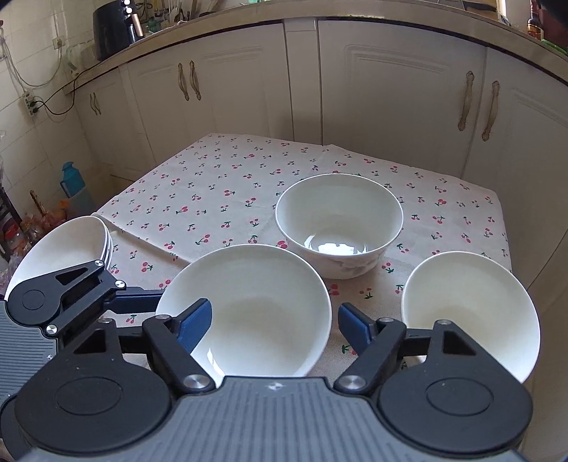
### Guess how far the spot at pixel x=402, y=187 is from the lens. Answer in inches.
~12.2 inches

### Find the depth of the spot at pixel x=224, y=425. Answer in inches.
~1.7 inches

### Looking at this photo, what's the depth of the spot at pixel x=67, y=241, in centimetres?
~27.4 centimetres

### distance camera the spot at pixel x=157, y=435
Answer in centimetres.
~3.7 centimetres

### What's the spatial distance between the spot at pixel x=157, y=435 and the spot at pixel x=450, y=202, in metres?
~0.354 metres

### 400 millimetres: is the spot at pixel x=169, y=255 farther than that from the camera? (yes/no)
no

